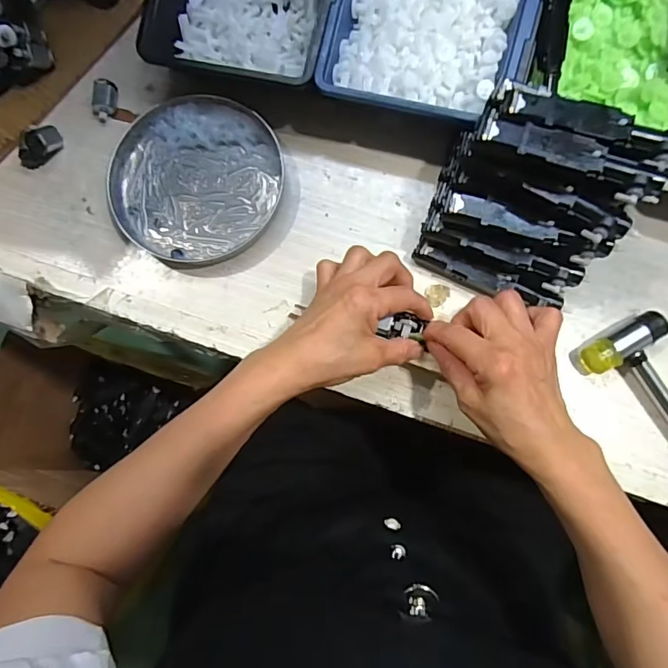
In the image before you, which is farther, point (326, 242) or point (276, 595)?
point (326, 242)

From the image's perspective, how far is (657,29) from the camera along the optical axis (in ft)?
1.137

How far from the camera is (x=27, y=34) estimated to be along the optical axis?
0.401 meters

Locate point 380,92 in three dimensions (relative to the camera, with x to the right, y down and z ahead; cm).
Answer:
(3.6, -18.6, 36.4)

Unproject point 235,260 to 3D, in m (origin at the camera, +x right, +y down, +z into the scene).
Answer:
(-0.083, -0.062, 0.398)

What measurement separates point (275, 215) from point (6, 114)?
0.261 metres

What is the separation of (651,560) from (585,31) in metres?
0.373

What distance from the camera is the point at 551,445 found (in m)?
0.293

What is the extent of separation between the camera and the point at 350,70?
1.215 ft

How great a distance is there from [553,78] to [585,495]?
29.5 cm

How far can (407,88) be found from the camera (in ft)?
1.188

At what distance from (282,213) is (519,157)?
0.626 feet

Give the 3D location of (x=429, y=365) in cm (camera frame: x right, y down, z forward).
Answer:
(7.2, 2.4, 35.8)

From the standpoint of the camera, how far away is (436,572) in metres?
0.337

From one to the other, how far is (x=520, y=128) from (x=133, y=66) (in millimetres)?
344

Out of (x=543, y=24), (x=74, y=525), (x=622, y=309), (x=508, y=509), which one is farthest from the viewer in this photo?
(x=508, y=509)

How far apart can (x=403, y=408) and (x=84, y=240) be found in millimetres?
305

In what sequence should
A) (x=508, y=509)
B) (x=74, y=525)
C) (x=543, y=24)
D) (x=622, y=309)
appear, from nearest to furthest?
(x=74, y=525) < (x=543, y=24) < (x=622, y=309) < (x=508, y=509)

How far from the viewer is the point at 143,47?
371mm

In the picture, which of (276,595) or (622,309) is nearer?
(276,595)

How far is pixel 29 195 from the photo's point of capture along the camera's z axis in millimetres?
412

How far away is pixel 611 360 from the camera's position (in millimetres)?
356
